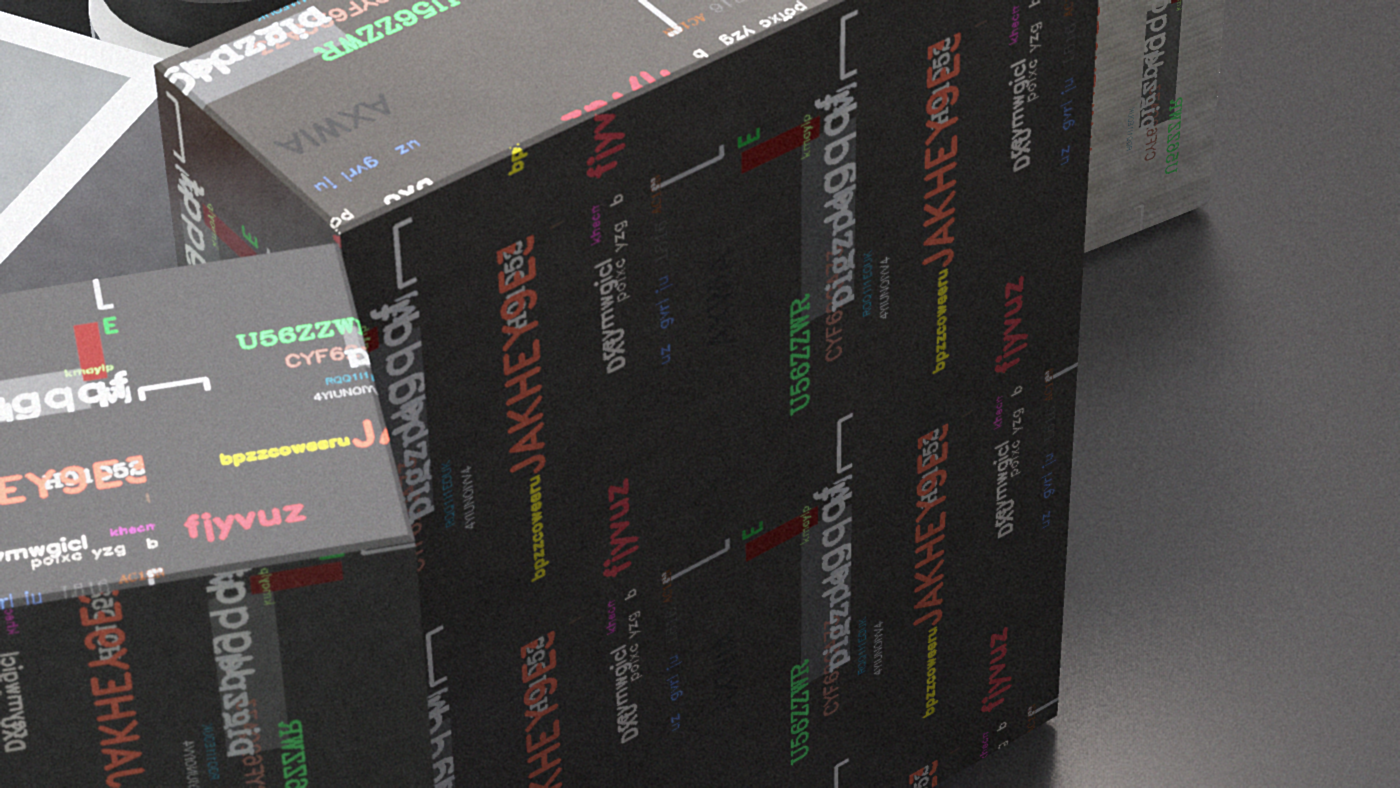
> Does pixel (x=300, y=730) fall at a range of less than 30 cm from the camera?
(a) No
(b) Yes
a
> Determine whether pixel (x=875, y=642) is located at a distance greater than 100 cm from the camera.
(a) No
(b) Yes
a
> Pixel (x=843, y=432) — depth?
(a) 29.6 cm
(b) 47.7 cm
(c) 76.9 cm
c
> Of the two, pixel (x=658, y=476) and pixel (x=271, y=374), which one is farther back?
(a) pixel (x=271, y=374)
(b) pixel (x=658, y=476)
b
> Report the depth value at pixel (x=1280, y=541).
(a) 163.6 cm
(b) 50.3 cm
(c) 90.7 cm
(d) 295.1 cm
c
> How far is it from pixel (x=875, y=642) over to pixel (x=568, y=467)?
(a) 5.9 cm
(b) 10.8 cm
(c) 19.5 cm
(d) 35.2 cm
b
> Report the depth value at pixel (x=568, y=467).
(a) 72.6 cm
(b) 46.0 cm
a
